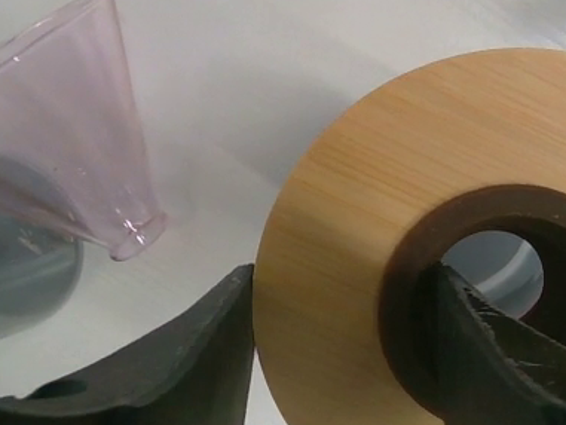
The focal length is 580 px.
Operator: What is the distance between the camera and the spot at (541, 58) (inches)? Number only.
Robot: 4.7
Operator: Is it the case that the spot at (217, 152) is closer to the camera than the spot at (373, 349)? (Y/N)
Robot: N
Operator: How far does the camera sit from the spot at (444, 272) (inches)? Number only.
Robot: 5.2
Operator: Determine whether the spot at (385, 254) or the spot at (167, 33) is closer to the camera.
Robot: spot at (385, 254)
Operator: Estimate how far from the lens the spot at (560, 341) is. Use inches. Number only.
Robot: 5.4
